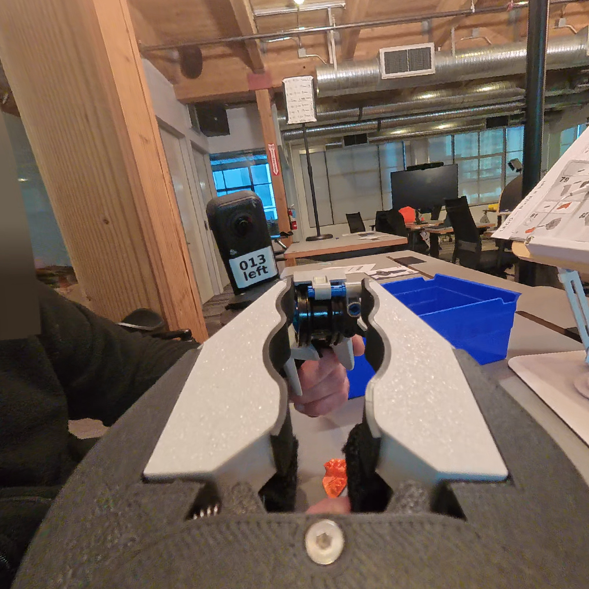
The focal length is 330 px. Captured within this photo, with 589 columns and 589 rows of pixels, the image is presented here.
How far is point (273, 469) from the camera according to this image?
0.075m

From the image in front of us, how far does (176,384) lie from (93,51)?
2.537 ft

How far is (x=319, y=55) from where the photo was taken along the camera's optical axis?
15.159 feet

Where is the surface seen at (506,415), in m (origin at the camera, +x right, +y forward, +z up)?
(0.048, 0.068, -0.027)

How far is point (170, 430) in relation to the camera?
7.2 centimetres

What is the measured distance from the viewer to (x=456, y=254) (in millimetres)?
2913

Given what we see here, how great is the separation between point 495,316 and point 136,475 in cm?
49.0

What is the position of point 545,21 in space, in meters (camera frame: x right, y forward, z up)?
(0.683, 0.870, 0.730)

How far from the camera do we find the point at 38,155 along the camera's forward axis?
691 millimetres

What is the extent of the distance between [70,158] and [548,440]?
32.50 inches

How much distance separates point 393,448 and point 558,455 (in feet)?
0.107

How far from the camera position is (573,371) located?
39.2 centimetres

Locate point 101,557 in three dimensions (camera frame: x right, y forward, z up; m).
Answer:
(-0.029, 0.052, -0.041)

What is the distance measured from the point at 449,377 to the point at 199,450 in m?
0.060

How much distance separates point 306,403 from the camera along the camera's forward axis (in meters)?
0.285

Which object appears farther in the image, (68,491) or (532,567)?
(68,491)

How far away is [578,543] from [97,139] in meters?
0.810

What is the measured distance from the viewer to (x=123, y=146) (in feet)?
2.212

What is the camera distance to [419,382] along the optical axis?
78 mm
